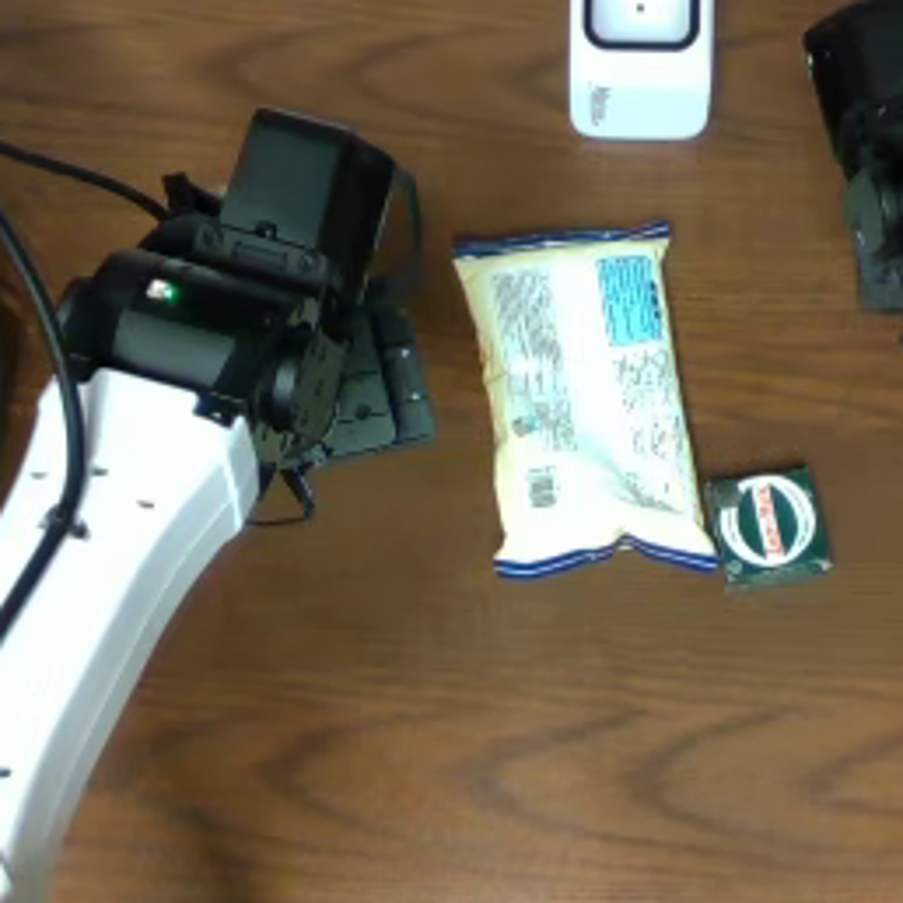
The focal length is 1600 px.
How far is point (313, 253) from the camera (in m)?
0.584
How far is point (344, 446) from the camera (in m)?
0.712
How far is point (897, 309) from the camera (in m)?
0.831
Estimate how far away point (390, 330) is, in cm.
74.1
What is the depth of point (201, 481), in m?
0.502
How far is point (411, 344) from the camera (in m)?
0.742
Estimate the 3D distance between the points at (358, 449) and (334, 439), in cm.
1.2
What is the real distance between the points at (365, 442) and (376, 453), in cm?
0.7
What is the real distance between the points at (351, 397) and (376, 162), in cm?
13.1
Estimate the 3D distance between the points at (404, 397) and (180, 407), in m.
0.235
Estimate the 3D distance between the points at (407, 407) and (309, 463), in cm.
5.5
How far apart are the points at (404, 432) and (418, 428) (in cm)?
0.7
